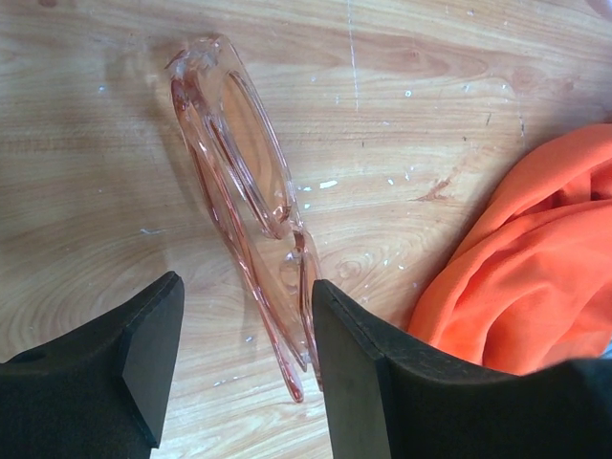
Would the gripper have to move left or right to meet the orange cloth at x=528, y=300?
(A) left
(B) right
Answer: (B)
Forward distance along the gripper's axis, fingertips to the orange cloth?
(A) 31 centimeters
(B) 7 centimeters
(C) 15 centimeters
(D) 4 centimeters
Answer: (D)
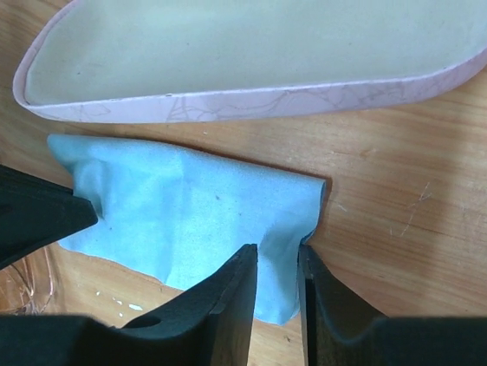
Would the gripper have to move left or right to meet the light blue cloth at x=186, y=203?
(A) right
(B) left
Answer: (B)
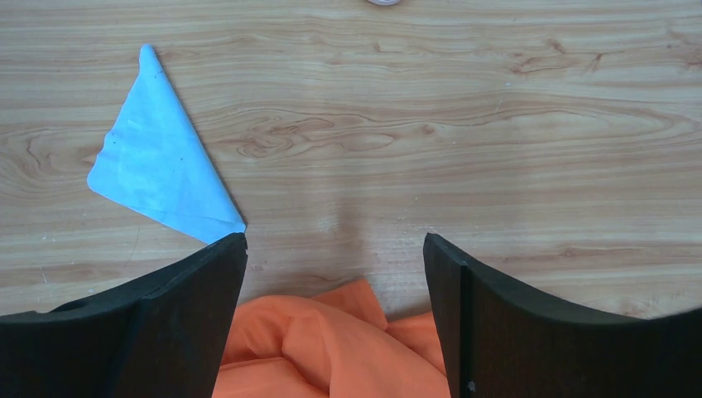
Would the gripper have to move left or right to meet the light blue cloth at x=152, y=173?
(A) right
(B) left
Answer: (B)
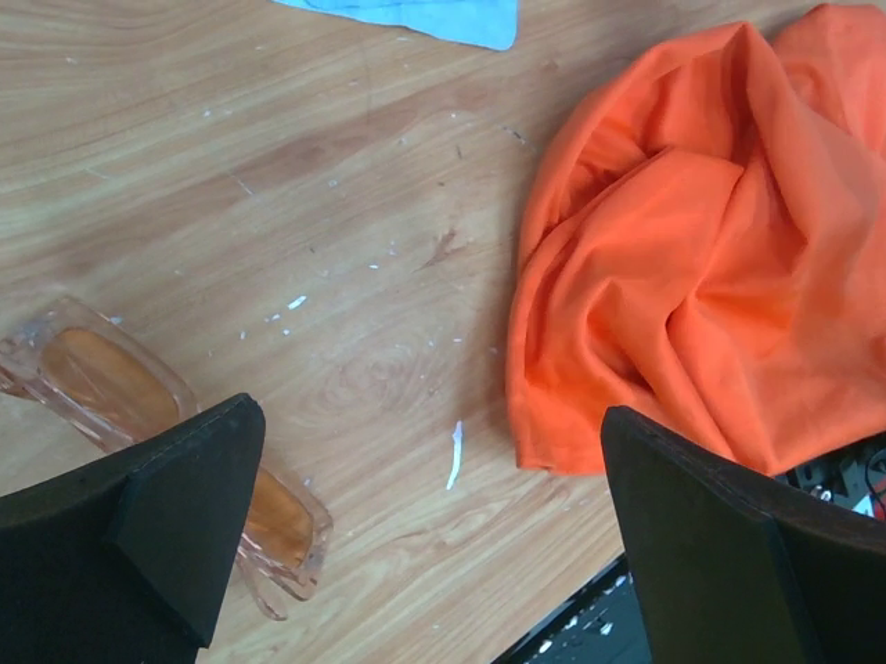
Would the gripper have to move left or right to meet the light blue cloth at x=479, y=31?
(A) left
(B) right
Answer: (B)
